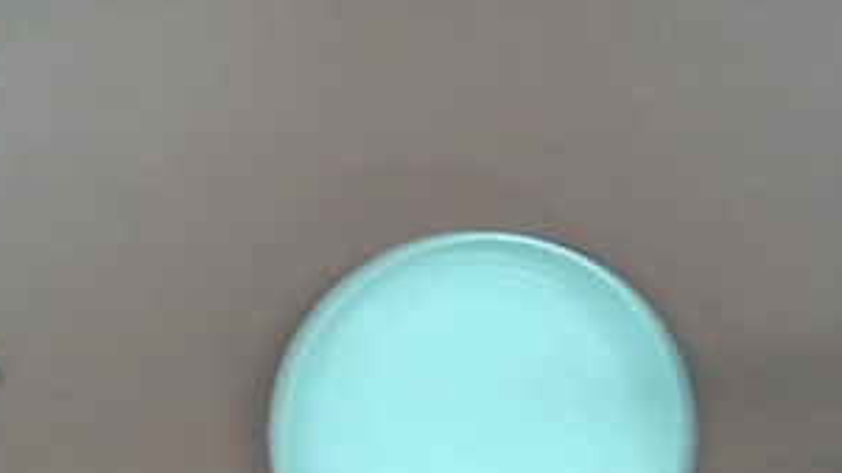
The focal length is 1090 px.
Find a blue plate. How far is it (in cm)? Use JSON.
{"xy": [485, 398], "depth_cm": 53.5}
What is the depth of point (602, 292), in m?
0.513
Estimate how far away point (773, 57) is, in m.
0.510
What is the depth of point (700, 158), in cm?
51.8
